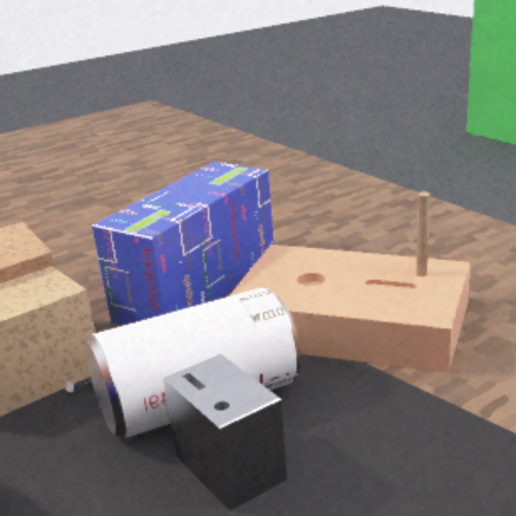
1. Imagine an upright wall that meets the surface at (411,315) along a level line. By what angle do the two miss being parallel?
88 degrees
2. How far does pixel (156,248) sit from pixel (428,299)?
19.5 cm
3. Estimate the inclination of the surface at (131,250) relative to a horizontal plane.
90 degrees
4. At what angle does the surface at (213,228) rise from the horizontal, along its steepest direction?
90 degrees
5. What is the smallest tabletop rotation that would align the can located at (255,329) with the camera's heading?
68 degrees
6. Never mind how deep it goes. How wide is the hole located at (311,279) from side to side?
2.2 cm
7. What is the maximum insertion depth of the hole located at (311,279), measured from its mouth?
0.7 cm
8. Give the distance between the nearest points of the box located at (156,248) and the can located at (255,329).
5.6 cm
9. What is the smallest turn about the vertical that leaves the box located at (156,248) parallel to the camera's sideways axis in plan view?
57 degrees
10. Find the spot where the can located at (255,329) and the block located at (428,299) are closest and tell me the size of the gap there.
0.8 cm
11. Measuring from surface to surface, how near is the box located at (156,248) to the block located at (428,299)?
2.3 cm
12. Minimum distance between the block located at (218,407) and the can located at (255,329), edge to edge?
0.5 cm
